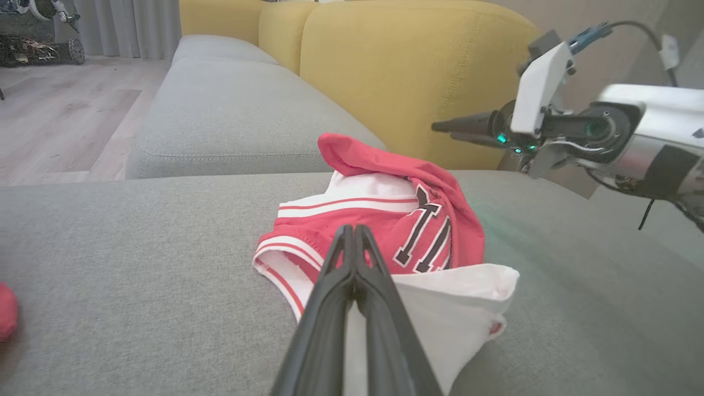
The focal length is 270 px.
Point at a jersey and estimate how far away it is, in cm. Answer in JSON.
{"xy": [392, 193], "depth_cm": 27.0}
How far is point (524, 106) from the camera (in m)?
0.22
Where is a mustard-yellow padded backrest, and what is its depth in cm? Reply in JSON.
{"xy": [411, 61], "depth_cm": 64.8}
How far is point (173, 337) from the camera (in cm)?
16.7
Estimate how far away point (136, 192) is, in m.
0.30
